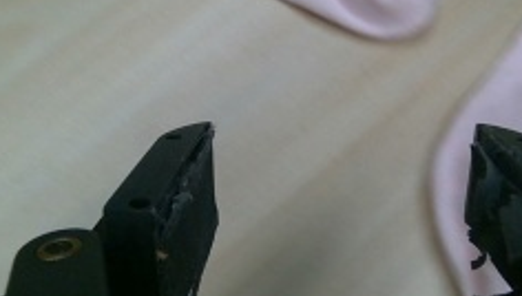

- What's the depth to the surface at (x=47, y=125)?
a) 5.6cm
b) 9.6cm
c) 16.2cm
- c
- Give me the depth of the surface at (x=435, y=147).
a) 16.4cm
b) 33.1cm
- a
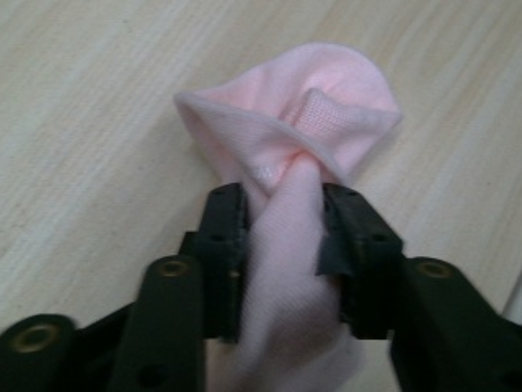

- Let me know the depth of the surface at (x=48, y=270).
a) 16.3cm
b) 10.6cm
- b
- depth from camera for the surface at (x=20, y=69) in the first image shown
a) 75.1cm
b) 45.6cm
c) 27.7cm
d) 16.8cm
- d
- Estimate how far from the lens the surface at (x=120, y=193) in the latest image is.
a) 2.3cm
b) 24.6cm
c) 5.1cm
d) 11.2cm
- d
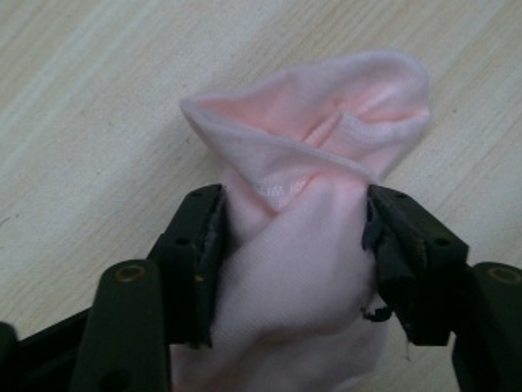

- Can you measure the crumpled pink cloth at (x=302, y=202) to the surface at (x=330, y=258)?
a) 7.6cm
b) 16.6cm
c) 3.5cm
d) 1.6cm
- d
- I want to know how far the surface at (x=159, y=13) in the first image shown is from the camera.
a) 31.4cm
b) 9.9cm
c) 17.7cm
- c
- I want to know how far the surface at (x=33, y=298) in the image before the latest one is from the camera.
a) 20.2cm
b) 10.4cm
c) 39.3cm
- b
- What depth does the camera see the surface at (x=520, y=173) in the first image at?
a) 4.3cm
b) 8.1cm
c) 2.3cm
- b
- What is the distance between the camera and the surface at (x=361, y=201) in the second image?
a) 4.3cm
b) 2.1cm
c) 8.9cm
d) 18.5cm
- c
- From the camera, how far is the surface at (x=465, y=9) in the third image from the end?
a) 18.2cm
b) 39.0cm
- a
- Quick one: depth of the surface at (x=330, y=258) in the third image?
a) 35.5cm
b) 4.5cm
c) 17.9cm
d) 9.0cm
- d
